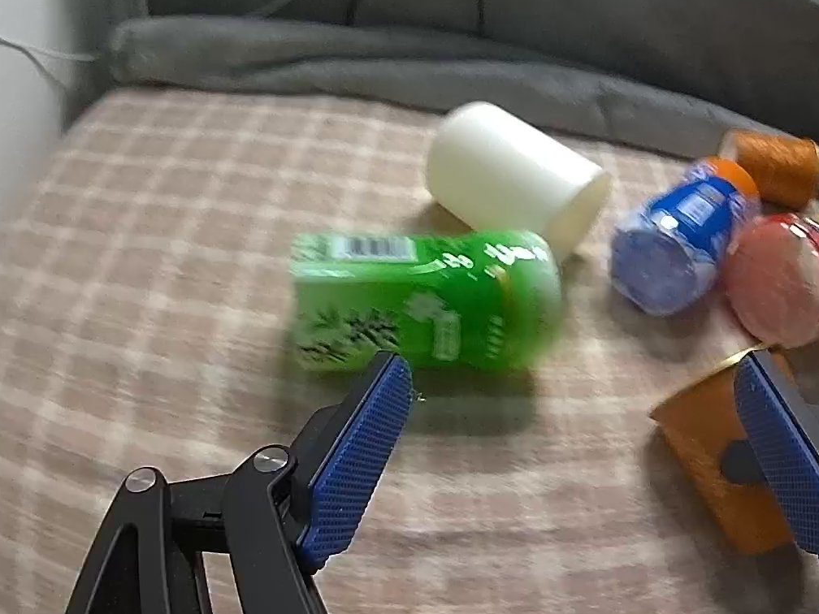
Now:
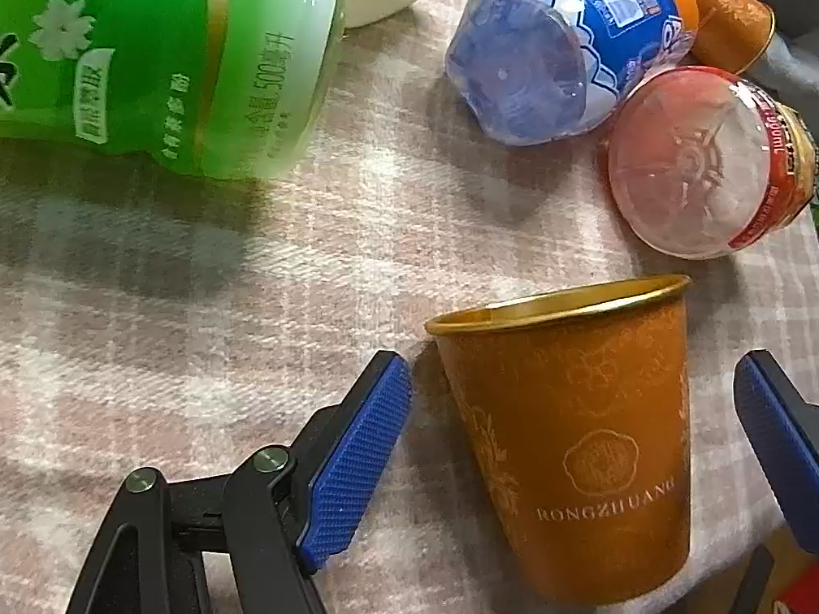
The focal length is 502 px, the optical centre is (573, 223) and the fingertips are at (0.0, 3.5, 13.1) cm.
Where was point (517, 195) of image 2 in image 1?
[680, 343]
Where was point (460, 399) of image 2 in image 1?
[678, 443]
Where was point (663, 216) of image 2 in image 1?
[778, 323]
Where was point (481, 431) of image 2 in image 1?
[694, 453]
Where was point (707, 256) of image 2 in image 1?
[815, 336]
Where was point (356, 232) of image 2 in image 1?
[591, 385]
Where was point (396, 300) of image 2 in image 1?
[624, 415]
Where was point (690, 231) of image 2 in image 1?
[795, 325]
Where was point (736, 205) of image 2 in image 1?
[817, 296]
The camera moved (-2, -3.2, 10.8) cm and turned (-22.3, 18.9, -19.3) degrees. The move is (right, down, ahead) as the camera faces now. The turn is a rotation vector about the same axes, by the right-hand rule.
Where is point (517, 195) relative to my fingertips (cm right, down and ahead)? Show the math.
Same point in image 1: (680, 343)
Lens distortion: too large to triangulate
Estimated depth ≈ 19.0 cm
Right of the camera = (x − centre x) × depth / focal length = (517 − 573) × 19.0 / 502 = -2.1 cm
Down from the camera = (y − centre y) × depth / focal length = (195 − 223) × 19.0 / 502 = -1.1 cm
From the fingertips = (right, down, depth) − fingertips = (-2.1, -1.1, 19.0) − (0.0, 3.5, 13.1) = (-2.1, -4.6, 5.9) cm
Between the fingers? no
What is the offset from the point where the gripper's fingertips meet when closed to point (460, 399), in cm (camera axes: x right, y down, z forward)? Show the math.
Same point in image 1: (678, 443)
Lens distortion: too large to triangulate
Estimated depth ≈ 11.6 cm
Right of the camera ≈ -2.8 cm
Down from the camera ≈ 4.3 cm
From the fingertips = (right, down, depth) − fingertips = (-2.8, 4.3, 11.6) − (0.0, 3.5, 13.1) = (-2.8, 0.8, -1.5) cm
Between the fingers? maybe
